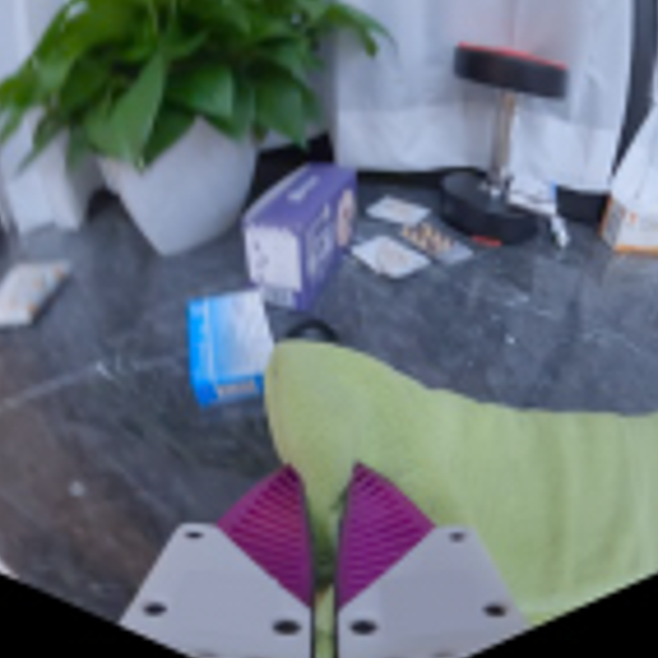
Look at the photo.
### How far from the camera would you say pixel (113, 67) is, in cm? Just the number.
27.4

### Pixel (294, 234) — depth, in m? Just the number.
0.355

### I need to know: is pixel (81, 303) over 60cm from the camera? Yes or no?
no

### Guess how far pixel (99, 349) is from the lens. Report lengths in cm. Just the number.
36.5

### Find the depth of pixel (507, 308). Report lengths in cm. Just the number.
41.5

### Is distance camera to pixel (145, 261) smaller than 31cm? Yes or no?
no

